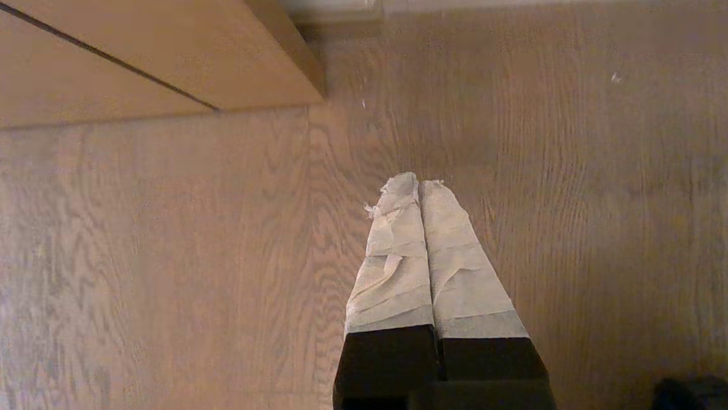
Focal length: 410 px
Query: Report the point-to-point distance between the spot at (684, 385) and the brown wooden panel at (130, 48). Give it in centimetres. Roughly is fine. Number only.
Result: 69
Query: How far from the camera would you say the brown wooden panel at (130, 48) is? Give it in centimetres. Roughly is fine. Number only.
Result: 34
Query: What's the length of the vector from the spot at (228, 271) to the spot at (292, 136)? Give it in centimetres. Roughly is fine. Number only.
Result: 22
